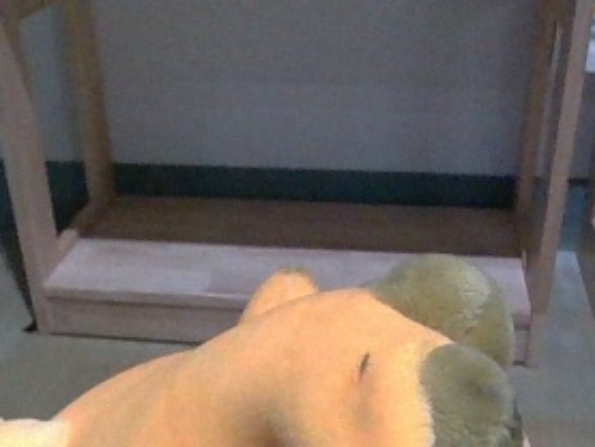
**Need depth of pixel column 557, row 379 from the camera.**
99.7 cm

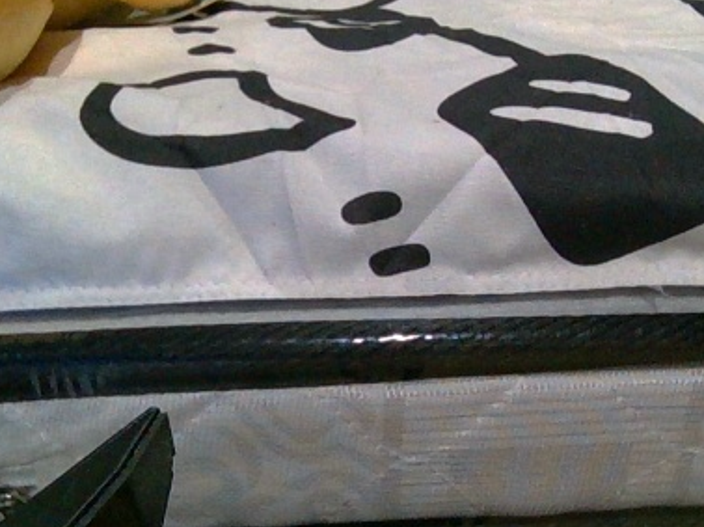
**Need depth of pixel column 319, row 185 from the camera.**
19.9 cm

